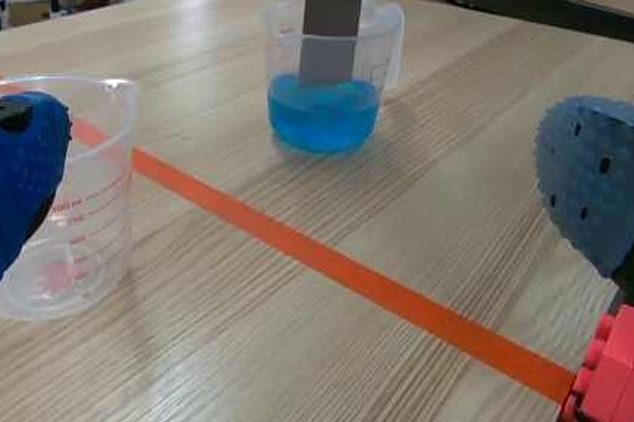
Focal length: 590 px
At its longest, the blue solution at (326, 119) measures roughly 7.2 cm.
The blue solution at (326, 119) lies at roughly 38.7 cm from the camera.
